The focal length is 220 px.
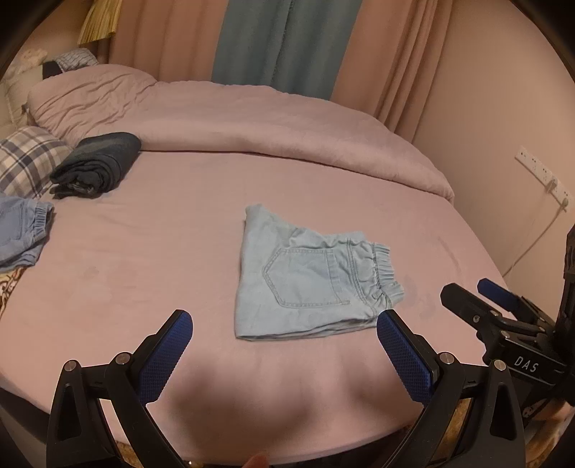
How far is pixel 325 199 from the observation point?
540mm

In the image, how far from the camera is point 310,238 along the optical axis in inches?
14.16

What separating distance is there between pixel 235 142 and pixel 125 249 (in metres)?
0.43

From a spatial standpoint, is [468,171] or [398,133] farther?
[398,133]

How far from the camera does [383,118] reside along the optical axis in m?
1.28

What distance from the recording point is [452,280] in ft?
1.42

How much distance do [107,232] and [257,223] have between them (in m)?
0.29

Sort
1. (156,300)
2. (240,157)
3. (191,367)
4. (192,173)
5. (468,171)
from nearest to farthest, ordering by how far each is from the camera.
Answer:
(191,367)
(156,300)
(192,173)
(240,157)
(468,171)

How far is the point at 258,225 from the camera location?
1.129 feet

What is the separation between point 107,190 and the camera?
0.40 m

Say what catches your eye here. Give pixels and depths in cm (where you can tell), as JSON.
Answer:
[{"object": "light blue denim pants", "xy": [308, 280], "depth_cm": 32.3}, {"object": "pink bed sheet", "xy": [150, 252], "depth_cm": 32.7}, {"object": "dark rolled garment", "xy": [97, 163]}]

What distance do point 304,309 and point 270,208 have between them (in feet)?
0.82

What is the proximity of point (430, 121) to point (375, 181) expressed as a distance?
111.5 centimetres

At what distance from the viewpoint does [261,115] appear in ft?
2.30

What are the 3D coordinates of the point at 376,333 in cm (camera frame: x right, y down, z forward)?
(13.9, 12.5, 30.6)

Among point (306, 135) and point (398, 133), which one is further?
point (398, 133)

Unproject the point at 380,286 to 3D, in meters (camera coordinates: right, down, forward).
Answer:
(0.141, 0.053, 0.308)

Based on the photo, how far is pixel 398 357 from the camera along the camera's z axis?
0.287 ft
